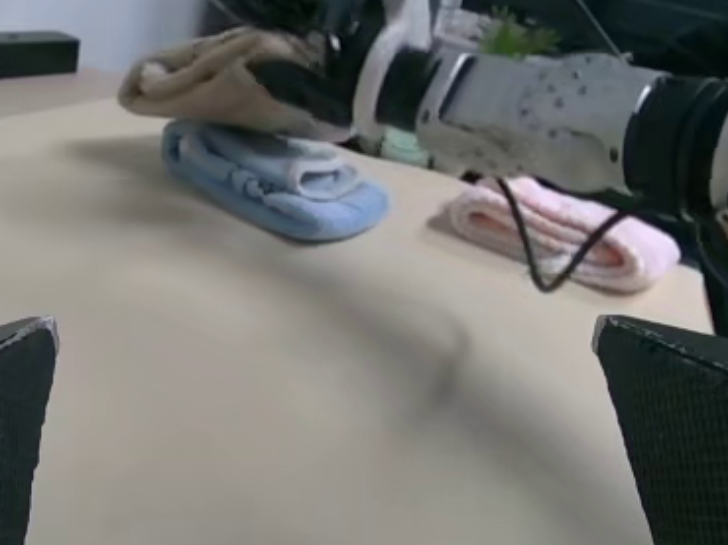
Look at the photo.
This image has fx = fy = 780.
Prompt: Suppose a sheet of paper hides the photo's right half. Would most of the pink towel seen at [563, 223] be hidden?
Response: Yes.

Prompt: To push the pink towel seen at [563, 223] off the farther of the photo's left and right edges, which side of it do I poke, right or left?
Response: Right.

